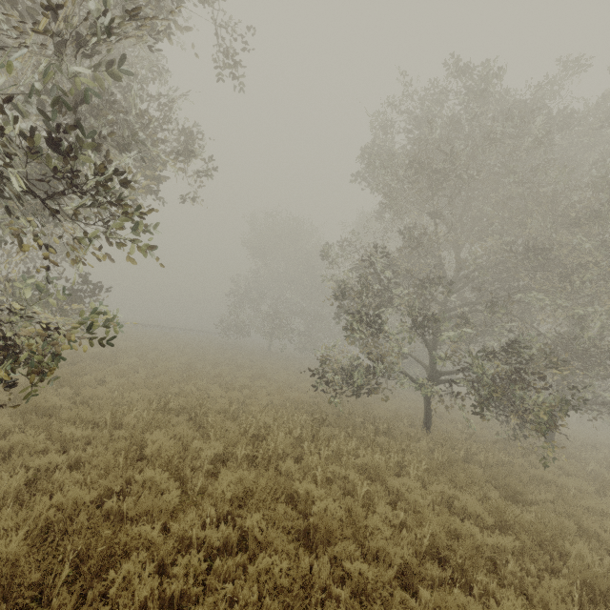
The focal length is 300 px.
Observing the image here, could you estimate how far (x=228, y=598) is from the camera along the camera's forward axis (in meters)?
3.68

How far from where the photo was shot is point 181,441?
7.17 metres

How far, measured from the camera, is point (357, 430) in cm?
1066

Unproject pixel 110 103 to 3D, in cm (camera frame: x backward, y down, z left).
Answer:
(-572, -378, 365)

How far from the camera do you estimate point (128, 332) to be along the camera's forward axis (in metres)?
27.9

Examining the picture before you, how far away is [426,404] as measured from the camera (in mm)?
12992

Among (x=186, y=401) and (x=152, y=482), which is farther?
(x=186, y=401)

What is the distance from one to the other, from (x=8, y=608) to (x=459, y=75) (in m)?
15.3

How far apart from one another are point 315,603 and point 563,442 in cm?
1775

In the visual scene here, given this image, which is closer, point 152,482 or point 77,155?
point 77,155

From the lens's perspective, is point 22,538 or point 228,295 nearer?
point 22,538

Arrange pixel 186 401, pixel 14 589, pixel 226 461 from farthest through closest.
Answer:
pixel 186 401 → pixel 226 461 → pixel 14 589

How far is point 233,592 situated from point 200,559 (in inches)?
22.9

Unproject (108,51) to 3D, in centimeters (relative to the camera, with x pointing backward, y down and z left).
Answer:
(-407, -338, 263)

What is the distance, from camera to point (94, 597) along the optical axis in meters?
3.40

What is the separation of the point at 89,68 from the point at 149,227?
2.60 meters

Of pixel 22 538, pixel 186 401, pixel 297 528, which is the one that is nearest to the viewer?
pixel 22 538

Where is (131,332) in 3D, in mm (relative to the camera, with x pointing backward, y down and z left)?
(-28922, 2576, 16495)

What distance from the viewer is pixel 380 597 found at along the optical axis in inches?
162

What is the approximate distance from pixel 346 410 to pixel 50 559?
11.1m

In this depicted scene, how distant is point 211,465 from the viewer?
6.66 meters
